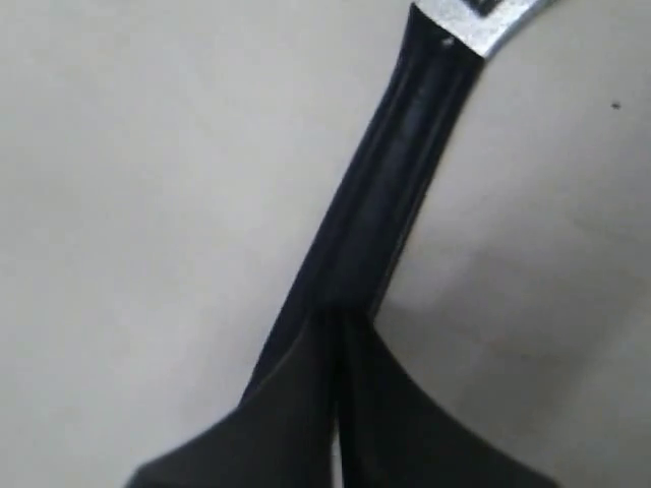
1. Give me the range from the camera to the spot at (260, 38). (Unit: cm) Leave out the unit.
13.5
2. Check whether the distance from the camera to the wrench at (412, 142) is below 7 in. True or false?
true
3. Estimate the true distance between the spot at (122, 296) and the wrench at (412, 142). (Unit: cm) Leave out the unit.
9.0
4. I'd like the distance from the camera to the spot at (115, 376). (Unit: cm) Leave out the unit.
14.2
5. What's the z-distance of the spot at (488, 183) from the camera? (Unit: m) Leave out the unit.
0.120
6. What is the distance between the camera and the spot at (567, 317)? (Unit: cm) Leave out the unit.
11.5
